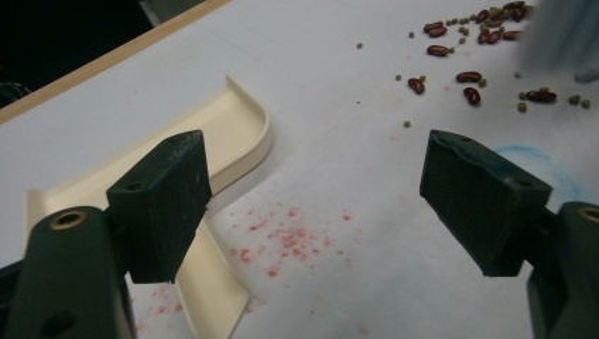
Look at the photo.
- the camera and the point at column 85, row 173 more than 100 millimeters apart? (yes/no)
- Yes.
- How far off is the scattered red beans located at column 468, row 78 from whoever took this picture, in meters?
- Approximately 0.217 meters.
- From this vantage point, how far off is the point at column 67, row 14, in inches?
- Approximately 52.9 inches.
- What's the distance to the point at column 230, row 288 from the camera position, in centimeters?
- Approximately 16.0 centimeters.
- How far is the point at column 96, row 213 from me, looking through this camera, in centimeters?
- Approximately 7.2 centimeters.
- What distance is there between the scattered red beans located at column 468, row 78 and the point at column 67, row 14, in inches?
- Approximately 67.8 inches.
